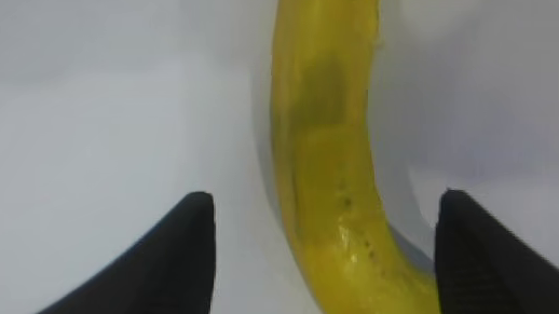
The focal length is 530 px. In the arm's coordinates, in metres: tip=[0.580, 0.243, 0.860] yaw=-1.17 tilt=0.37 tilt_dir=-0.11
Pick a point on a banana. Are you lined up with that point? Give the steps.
Banana: at (379, 301)
Where the gripper would land: (296, 182)
Offset right in the picture ≈ 0.027 m
Offset up in the picture ≈ -0.039 m
Picture right, in the arm's axes = (cos(yaw), sin(yaw)) = (cos(-1.17), sin(-1.17)) = (0.390, -0.921)
Picture up, in the arm's axes = (-sin(yaw), cos(yaw)) = (0.921, 0.390)
Move = offset right · picture right + offset up · picture up = 0.027 · (0.390, -0.921) + (-0.039) · (0.921, 0.390) = (-0.025, -0.040) m
Target = tip + move = (0.580, 0.243) + (-0.025, -0.040) = (0.555, 0.203) m
Distance to move = √((-0.025)² + (-0.040)²) = 0.047 m
Lined up (within 0.02 m)? 0.047 ≥ 0.02, so no
